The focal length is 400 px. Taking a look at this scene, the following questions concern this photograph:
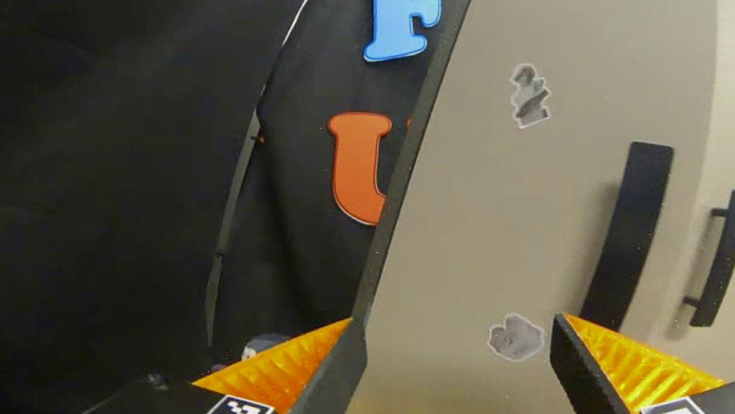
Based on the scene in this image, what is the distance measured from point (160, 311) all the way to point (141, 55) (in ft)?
2.048

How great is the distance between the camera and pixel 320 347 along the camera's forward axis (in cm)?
14.1

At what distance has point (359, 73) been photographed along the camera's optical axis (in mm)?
867

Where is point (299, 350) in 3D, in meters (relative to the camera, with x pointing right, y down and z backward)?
(-0.028, 0.061, -0.136)

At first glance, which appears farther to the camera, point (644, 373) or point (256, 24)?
point (256, 24)

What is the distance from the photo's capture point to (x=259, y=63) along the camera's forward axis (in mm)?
881

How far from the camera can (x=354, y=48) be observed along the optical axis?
34.25 inches

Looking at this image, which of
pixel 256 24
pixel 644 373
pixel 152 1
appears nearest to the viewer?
pixel 644 373

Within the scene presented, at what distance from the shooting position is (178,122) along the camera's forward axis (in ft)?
2.455

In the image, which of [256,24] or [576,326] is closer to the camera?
[576,326]

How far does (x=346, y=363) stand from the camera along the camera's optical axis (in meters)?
0.145

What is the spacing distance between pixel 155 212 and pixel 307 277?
1.275 feet

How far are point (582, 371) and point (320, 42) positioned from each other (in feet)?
3.151

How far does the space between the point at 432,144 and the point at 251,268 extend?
2.485ft

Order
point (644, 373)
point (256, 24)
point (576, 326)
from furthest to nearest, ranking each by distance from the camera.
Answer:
1. point (256, 24)
2. point (576, 326)
3. point (644, 373)

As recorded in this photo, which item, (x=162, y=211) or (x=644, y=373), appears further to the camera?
(x=162, y=211)

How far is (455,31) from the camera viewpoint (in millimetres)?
327

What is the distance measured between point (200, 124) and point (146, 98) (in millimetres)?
156

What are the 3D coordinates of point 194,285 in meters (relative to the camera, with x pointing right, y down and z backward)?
(-0.434, 0.228, -0.880)

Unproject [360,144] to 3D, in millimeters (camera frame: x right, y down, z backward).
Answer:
(-17, -158, -867)

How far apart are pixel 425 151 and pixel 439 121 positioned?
1.31 inches

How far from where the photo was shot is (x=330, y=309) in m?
0.912

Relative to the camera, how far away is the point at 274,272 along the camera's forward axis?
93.8 cm
